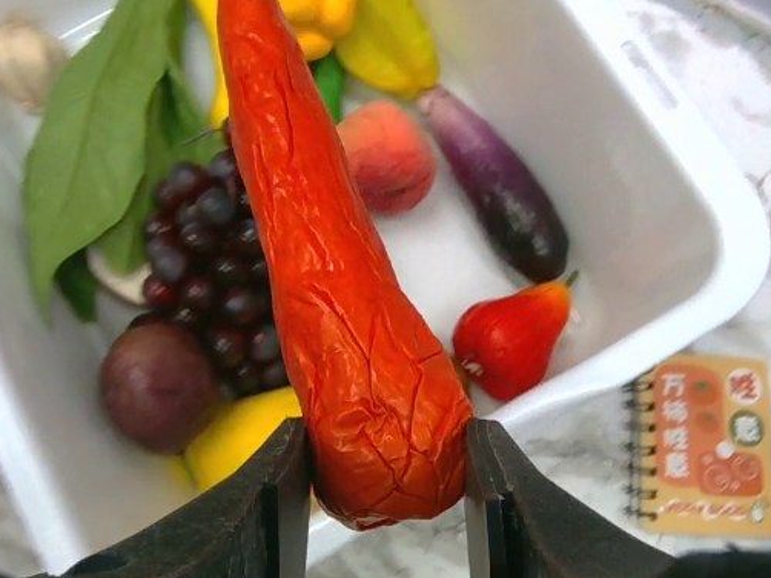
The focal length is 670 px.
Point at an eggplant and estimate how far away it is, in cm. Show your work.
Position in the image: (499, 188)
Endpoints: (467, 199), (526, 165)
Size in pixels = √((526 − 467)² + (199 − 165)²) = 68 px
Real size ≈ 4.0 cm
Distance from the camera = focal length × real size / size in pixels = 670 × 4.0 / 68 = 39.4 cm
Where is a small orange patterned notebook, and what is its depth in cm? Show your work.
Position in the image: (704, 445)
Endpoints: (705, 355), (705, 535)
Size in pixels = 535 − 355 = 180 px
Real size ≈ 10.5 cm
Distance from the camera = focal length × real size / size in pixels = 670 × 10.5 / 180 = 39.1 cm
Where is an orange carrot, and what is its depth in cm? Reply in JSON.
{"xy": [337, 268], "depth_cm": 14.1}
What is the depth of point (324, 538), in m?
0.24
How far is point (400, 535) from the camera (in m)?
0.39
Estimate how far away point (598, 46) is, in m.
0.30
